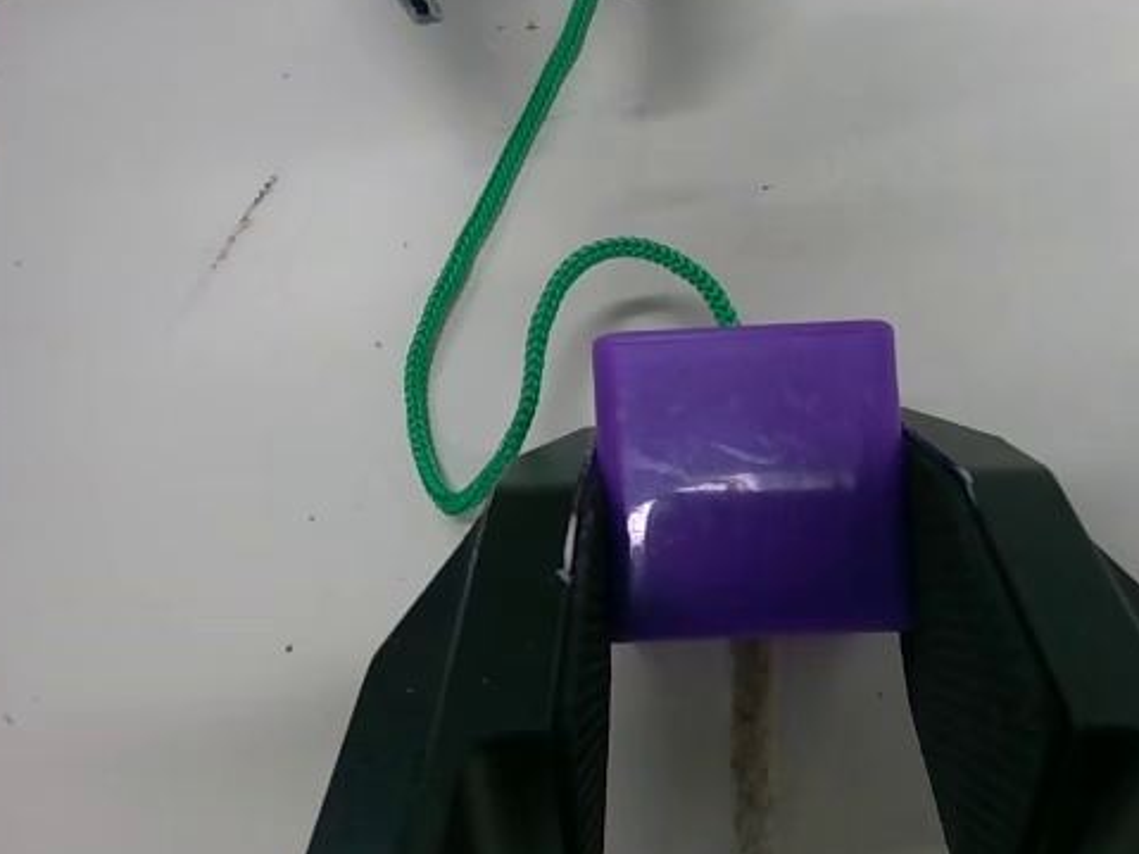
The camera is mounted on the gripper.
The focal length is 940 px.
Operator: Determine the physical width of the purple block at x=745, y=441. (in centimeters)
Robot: I'd estimate 2.6 cm.
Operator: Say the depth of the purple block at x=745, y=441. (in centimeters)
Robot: That's 8.5 cm.
